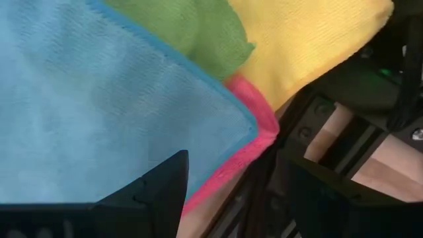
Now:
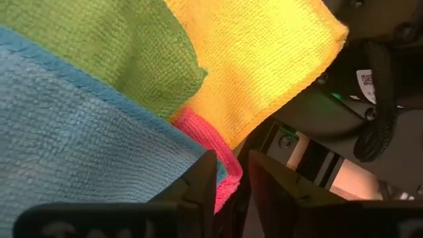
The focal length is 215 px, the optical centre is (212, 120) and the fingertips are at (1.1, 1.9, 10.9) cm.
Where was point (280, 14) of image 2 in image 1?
out of view
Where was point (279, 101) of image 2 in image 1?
[316, 72]
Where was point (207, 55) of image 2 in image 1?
[260, 32]
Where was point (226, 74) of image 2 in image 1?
[274, 48]
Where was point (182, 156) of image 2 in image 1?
[230, 108]
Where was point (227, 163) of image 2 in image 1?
[266, 121]
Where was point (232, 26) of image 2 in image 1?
[284, 5]
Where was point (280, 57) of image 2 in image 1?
[323, 34]
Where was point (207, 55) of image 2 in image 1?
[259, 32]
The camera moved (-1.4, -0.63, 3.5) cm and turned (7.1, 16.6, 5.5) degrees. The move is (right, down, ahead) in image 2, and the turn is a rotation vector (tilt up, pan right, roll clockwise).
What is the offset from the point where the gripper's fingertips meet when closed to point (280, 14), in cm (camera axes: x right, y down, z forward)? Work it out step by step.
Match in image 1: out of view, so can't triangulate
Estimated depth ≈ 11.2 cm
Right of the camera = (x - centre x) · depth / focal length = (280 - 212) · 11.2 / 215 = 3.5 cm
Down from the camera = (y - centre y) · depth / focal length = (14 - 120) · 11.2 / 215 = -5.5 cm
From the fingertips = (right, down, depth) - fingertips = (3.5, -5.5, 11.2) - (1.1, 1.9, 10.9) = (2.4, -7.4, 0.3) cm
Is that point where the fingertips would close? no
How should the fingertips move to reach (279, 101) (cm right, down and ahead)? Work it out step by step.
Match in image 1: (316, 72)
Lens distortion: small
With the camera's turn undone = (316, 72) rotated by (-7.1, -16.6, -5.5) degrees = (242, 96)
Disparity in x = 242 - 279 = -37 px
Pixels from centre = 242 - 212 = 30 px
Depth = (focal length · move right - pixels from centre · move ahead) / disparity = (215 · (-1.4) - 30 · 3.5) / (-37) = (-301 - 105) / (-37) = -406 / (-37) = 11.0 cm
Right of the camera = (x - centre x) · depth / focal length = (279 - 212) · 11.0 / 215 = 3.4 cm
Down from the camera = (y - centre y) · depth / focal length = (101 - 120) · 11.0 / 215 = -1.0 cm
From the fingertips = (right, down, depth) - fingertips = (3.4, -1.0, 11.0) - (1.1, 1.9, 10.9) = (2.3, -2.9, 0.1) cm
Is that point where the fingertips would close? no
